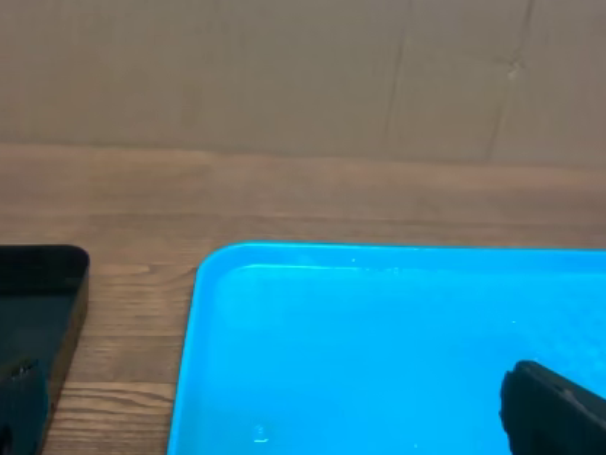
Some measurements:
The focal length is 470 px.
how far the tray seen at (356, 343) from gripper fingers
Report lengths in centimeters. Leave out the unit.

24.9

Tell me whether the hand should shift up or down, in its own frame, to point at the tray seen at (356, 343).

down

